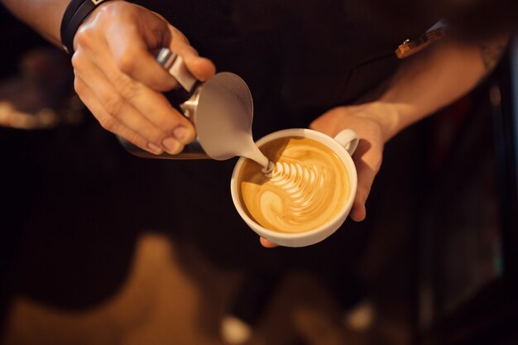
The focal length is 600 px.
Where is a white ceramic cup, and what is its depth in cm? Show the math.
Location: (333, 224)
Edge pixels: (263, 236), (352, 131)
Size in pixels = sqrt((352 - 263)^2 + (236 - 131)^2) = 138 px
Real size: about 12.2 cm
Depth = focal length * real size / size in pixels = 600 * 12.2 / 138 = 53.0 cm
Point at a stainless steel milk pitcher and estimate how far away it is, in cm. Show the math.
Location: (206, 111)
Edge pixels: (201, 157), (211, 78)
Size in pixels = sqrt((211 - 201)^2 + (157 - 78)^2) = 80 px
Real size: about 6.6 cm
Depth = focal length * real size / size in pixels = 600 * 6.6 / 80 = 49.5 cm
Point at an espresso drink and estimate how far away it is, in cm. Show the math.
Location: (294, 185)
Edge pixels: (240, 196), (347, 174)
Size in pixels = sqrt((347 - 240)^2 + (196 - 174)^2) = 109 px
Real size: about 10.4 cm
Depth = focal length * real size / size in pixels = 600 * 10.4 / 109 = 57.2 cm
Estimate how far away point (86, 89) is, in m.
0.512
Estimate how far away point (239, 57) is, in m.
0.560
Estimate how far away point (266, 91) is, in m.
0.600
